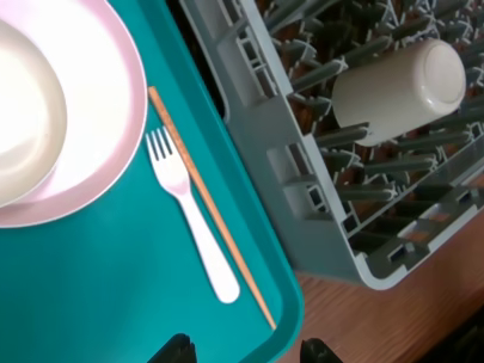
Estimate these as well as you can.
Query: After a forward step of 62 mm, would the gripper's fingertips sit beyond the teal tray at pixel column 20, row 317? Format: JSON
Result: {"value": false}
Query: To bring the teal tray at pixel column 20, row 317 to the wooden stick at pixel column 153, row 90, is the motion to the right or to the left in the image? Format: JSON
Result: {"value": "right"}
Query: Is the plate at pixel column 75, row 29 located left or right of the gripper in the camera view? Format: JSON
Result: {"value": "left"}
